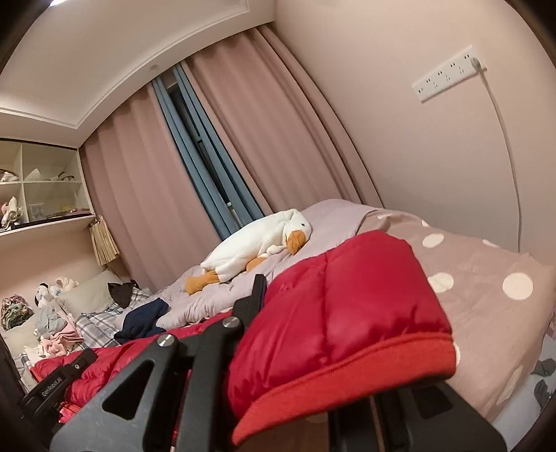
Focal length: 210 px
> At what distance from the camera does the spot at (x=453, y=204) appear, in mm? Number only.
766
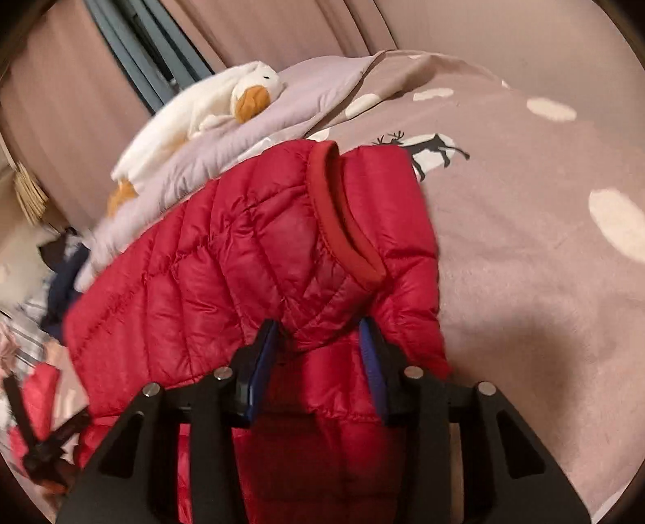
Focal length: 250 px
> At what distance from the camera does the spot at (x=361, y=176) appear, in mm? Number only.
132
